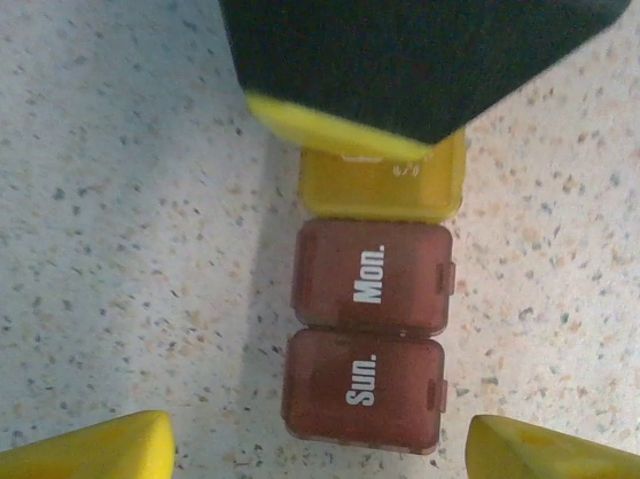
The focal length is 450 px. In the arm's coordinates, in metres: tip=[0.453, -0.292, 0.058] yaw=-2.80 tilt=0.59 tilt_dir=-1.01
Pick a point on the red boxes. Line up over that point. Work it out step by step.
Red boxes: at (368, 384)
Where the gripper would land: (330, 417)
Gap right in the image ≈ 0.010 m
Gap up in the image ≈ 0.009 m
Image right, in the arm's axes = (cos(yaw), sin(yaw)) = (cos(-2.80), sin(-2.80)) = (-0.942, -0.335)
Image up, in the arm's axes = (-sin(yaw), cos(yaw)) = (0.335, -0.942)
Move = gap right × image right + gap up × image up = 0.010 × (-0.942, -0.335) + 0.009 × (0.335, -0.942) = (-0.006, -0.012) m
New position = tip + move = (0.453, -0.292) + (-0.006, -0.012) = (0.447, -0.304) m
Distance to move = √((-0.006)² + (-0.012)²) = 0.013 m
Lined up already (within 0.02 m)? 0.013 < 0.02, so yes
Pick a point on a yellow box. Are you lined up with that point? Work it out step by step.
Yellow box: at (381, 189)
Where the gripper would land: (330, 417)
Gap right in the image ≈ 0.013 m
Gap up in the image ≈ 0.058 m
Image right, in the arm's axes = (cos(yaw), sin(yaw)) = (cos(-2.80), sin(-2.80)) = (-0.942, -0.335)
Image up, in the arm's axes = (-sin(yaw), cos(yaw)) = (0.335, -0.942)
Move = gap right × image right + gap up × image up = 0.013 × (-0.942, -0.335) + 0.058 × (0.335, -0.942) = (0.007, -0.059) m
New position = tip + move = (0.453, -0.292) + (0.007, -0.059) = (0.460, -0.351) m
Distance to move = √(0.007² + (-0.059)²) = 0.059 m
Lined up (within 0.02 m)? 0.059 ≥ 0.02, so no
